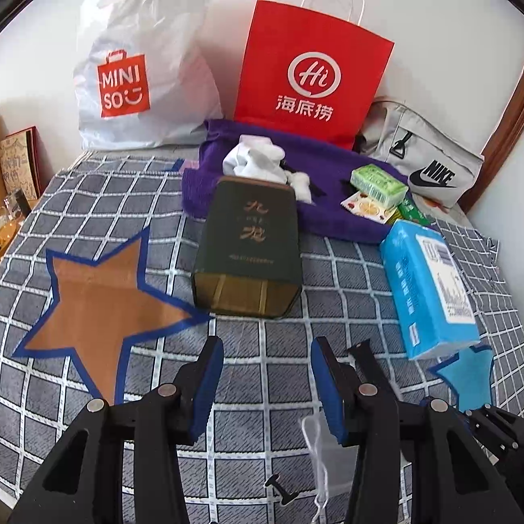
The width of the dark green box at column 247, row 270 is 7 centimetres.
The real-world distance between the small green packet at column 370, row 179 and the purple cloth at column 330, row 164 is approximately 12 centimetres.
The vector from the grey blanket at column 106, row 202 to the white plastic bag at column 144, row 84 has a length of 17 centimetres.
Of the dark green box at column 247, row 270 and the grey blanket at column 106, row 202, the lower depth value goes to the dark green box.
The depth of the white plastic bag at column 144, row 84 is 22 centimetres.
